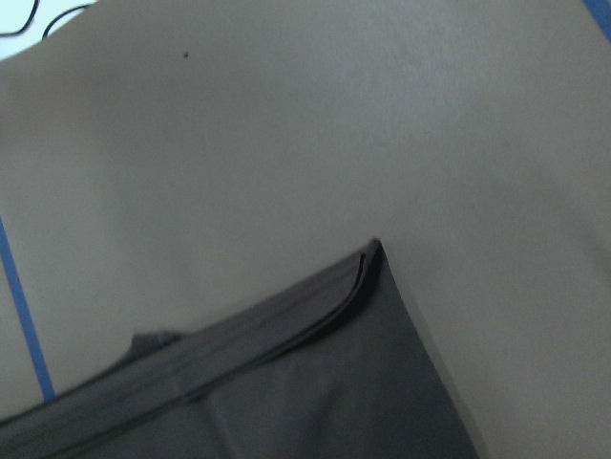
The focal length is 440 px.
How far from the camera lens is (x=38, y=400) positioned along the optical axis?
30.0 cm

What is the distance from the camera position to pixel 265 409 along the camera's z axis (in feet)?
0.829

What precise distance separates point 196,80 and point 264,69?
48mm

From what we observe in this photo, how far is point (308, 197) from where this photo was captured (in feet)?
0.851

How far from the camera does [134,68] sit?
0.994 ft

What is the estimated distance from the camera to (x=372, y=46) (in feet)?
0.842

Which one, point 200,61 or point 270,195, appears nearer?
point 270,195

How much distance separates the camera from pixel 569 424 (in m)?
0.212

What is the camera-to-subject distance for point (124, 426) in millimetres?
279

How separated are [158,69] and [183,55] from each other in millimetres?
20

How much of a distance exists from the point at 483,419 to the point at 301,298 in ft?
0.369

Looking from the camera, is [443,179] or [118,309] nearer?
[443,179]

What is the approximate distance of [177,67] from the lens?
293 millimetres

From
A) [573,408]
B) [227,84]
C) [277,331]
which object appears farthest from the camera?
[227,84]

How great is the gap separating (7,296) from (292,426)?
227mm

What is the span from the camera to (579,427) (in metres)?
0.210

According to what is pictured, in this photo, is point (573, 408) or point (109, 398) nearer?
point (573, 408)

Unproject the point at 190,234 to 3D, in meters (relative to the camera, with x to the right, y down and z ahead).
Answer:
(-0.073, 0.004, 0.279)

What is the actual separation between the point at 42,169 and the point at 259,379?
0.216 metres

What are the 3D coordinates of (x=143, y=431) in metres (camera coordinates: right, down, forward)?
(-0.102, 0.127, 0.276)

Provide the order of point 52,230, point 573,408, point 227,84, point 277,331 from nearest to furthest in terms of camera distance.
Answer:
1. point 573,408
2. point 277,331
3. point 227,84
4. point 52,230

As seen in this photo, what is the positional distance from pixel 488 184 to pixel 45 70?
31.7 centimetres

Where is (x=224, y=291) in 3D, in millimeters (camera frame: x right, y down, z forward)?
(-50, 38, 269)
